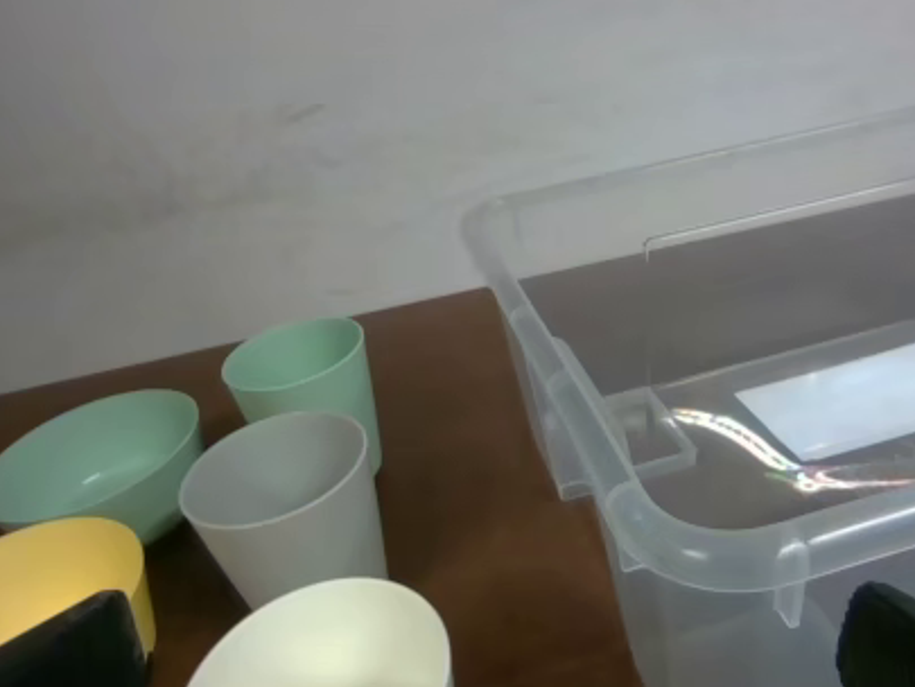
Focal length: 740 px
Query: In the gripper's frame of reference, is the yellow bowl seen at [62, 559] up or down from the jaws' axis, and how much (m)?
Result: 0.158 meters down
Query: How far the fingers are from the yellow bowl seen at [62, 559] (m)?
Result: 0.324 meters
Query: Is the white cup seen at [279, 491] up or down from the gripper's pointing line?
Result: Down
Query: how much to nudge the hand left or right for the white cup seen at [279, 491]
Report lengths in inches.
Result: 3.9 inches to the left
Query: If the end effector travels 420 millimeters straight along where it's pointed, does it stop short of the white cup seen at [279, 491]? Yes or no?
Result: No
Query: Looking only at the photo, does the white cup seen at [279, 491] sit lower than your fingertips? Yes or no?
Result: No
